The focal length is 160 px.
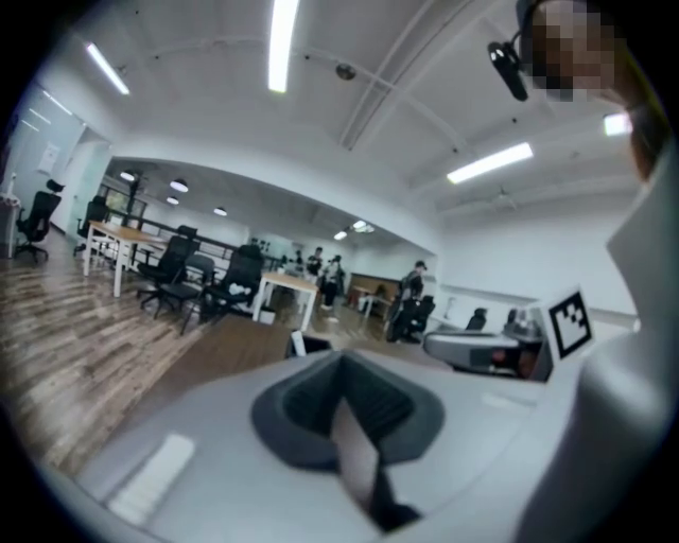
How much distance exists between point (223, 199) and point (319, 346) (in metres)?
5.841

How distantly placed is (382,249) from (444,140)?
3795mm

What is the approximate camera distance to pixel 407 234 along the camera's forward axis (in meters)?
2.985

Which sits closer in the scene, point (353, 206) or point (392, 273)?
point (353, 206)

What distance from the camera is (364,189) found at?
2686mm

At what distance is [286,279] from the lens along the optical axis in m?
2.366

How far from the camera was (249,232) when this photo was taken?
4.449 meters

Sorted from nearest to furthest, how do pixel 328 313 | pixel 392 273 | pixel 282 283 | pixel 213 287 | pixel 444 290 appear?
pixel 213 287 < pixel 282 283 < pixel 444 290 < pixel 328 313 < pixel 392 273

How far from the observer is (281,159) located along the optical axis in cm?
220.9

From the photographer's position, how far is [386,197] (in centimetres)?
283.7

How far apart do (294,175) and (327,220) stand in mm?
2724

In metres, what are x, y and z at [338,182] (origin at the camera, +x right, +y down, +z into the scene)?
(-0.037, -1.532, 2.532)

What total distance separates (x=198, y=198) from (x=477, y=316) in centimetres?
742.7

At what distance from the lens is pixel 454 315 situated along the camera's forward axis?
2770mm

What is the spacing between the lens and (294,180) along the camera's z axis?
2.291 m

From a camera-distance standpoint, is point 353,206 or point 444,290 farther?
point 444,290

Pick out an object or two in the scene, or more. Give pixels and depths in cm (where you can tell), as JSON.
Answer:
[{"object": "wooden floor", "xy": [64, 329]}, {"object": "black pen holder", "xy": [310, 344], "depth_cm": 31.7}, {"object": "brown worktop", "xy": [229, 357], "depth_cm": 31.1}]

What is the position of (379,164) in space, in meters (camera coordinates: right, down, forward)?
(0.750, -2.110, 2.752)
